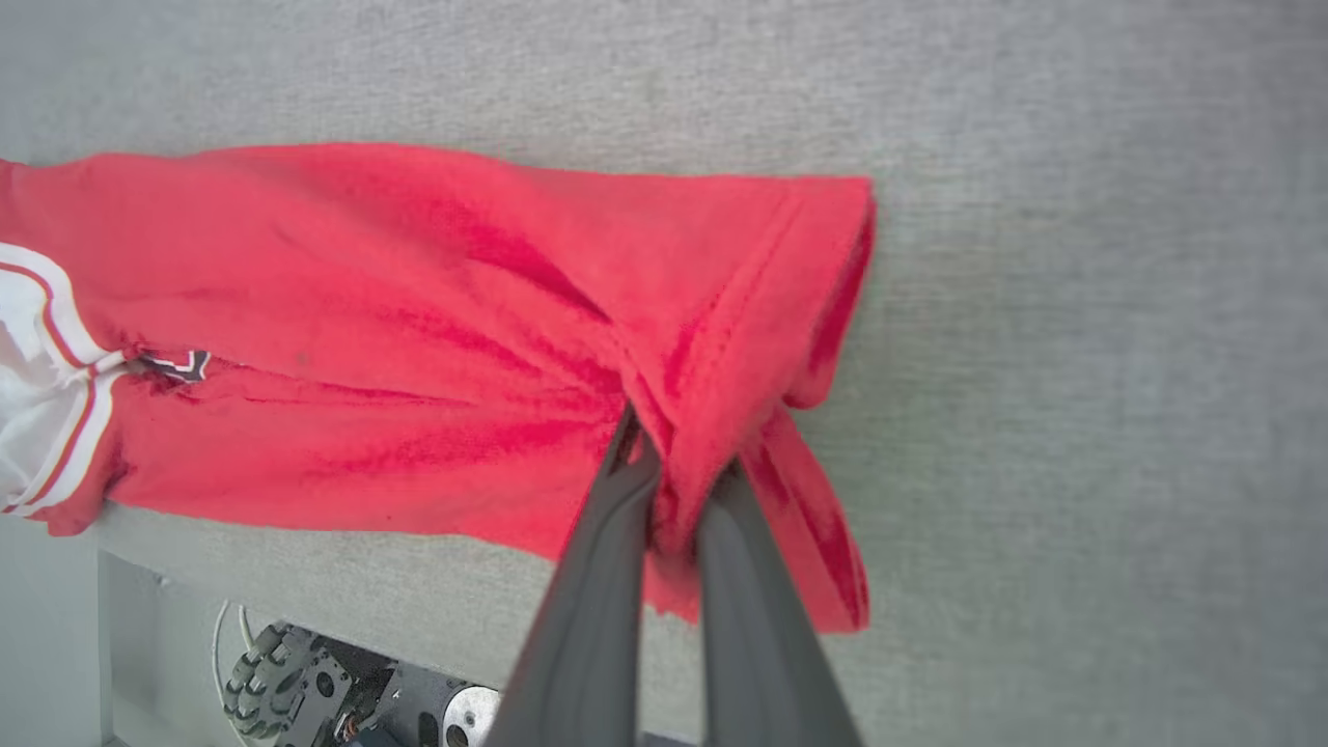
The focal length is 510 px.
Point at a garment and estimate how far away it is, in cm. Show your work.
Position in the image: (343, 333)
Opposite edges: (423, 533), (451, 152)
Size in the image = √((451 - 423)² + (533 - 152)²) = 382 px
Real size ≈ 13.0 cm
Distance from the camera = focal length · real size / size in the image = 510 · 13.0 / 382 = 17.4 cm
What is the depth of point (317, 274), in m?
0.180
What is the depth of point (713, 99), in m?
0.134
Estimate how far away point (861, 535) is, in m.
0.132
